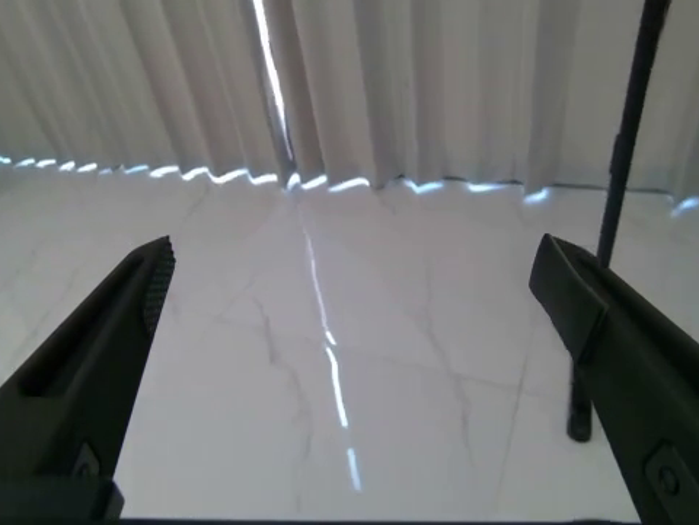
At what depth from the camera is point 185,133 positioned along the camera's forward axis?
201.2 cm

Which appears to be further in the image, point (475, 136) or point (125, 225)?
point (125, 225)

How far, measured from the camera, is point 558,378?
3.449ft

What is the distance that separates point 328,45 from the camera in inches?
61.60

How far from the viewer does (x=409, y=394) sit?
42.05 inches

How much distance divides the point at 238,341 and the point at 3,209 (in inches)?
64.68

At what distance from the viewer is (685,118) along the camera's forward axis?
1.375 meters

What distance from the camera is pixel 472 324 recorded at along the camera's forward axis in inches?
47.59

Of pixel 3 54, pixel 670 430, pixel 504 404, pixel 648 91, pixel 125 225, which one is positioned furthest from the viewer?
pixel 3 54

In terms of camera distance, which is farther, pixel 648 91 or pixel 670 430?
pixel 648 91

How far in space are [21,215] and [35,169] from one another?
1.680 feet

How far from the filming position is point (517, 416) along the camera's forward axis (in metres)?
0.990

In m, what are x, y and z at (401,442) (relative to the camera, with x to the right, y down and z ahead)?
(0.105, 0.369, 0.978)

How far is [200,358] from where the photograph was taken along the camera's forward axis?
4.053 ft

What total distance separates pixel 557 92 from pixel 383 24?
56.5 cm

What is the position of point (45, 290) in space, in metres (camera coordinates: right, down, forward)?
(-1.047, 0.098, 1.558)

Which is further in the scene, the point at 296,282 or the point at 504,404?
the point at 296,282

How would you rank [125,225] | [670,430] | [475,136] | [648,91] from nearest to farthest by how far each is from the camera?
[670,430] → [648,91] → [475,136] → [125,225]

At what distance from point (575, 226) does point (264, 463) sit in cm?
112.6

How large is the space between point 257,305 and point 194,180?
0.922 metres

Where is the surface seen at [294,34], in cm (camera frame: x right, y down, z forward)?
(-18.4, -76.6, 158.0)

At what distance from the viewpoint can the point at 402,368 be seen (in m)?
1.126

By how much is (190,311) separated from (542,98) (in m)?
1.237
